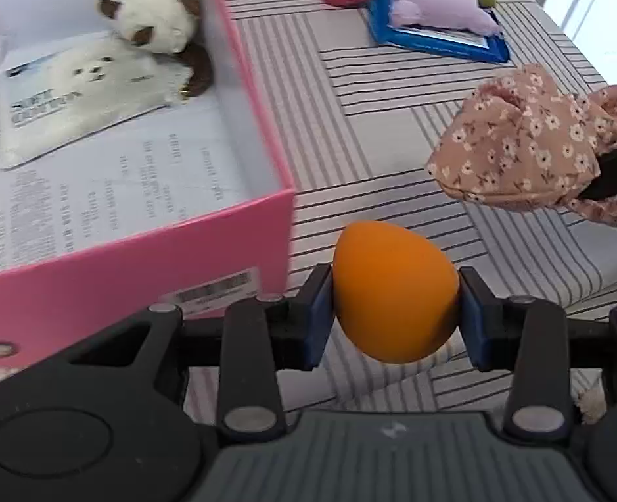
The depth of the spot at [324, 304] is 14cm.
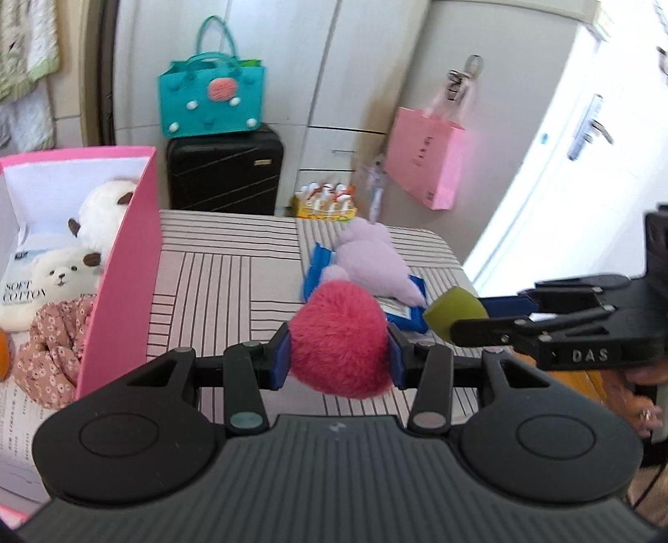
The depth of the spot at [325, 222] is 40cm.
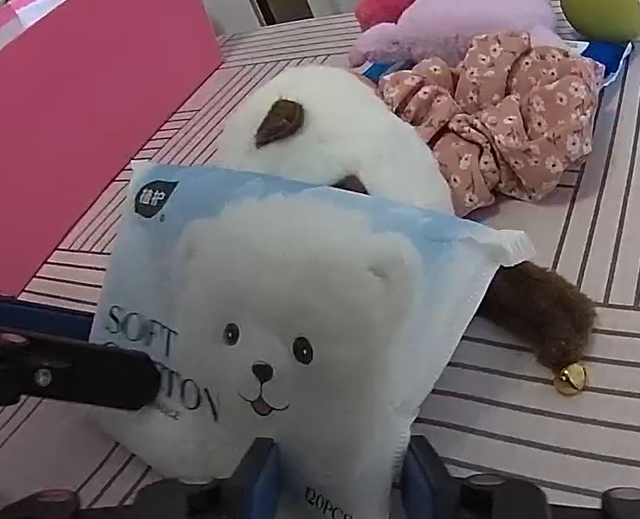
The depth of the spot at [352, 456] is 14cm.
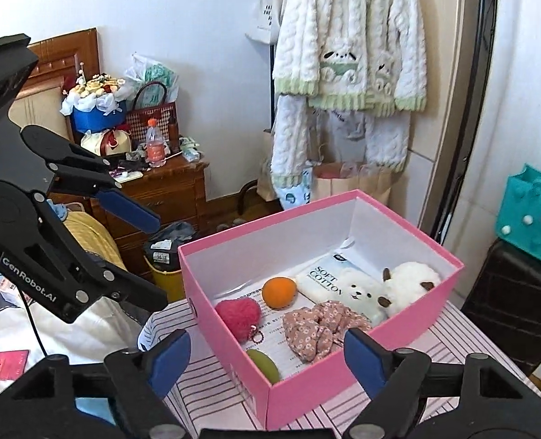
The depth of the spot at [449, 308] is 45cm.
